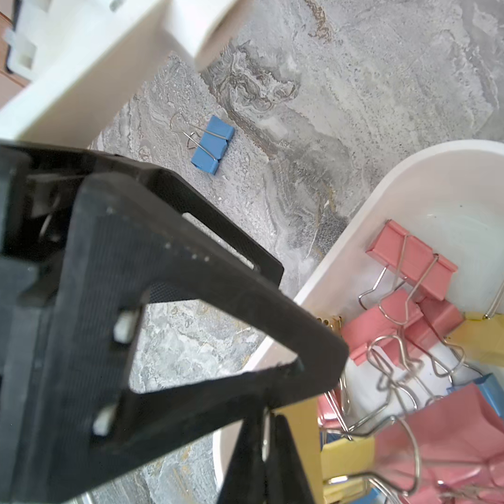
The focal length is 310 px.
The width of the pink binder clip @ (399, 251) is 2.8 centimetres.
